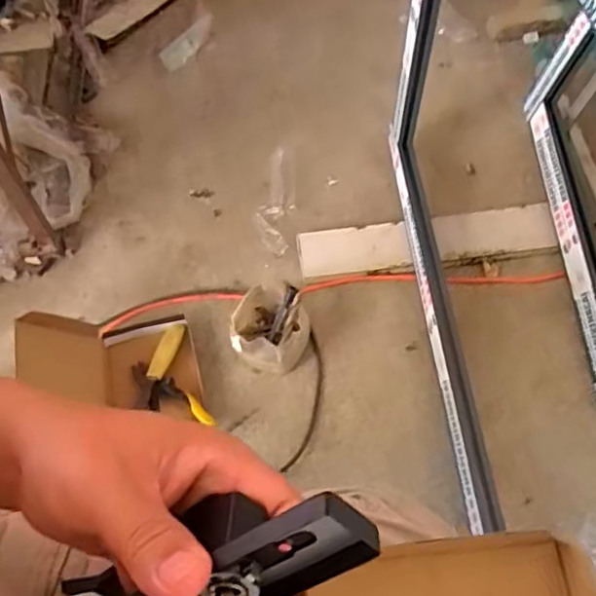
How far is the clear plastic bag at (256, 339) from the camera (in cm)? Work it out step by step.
Edges: (269, 288), (269, 373)
Actual size ≈ 13.9 cm
Apparent size = 373 − 288 = 85 px
Focal length ≈ 600 px
Depth = focal length × actual size ÷ apparent size = 600 × 13.9 ÷ 85 = 98.1 cm
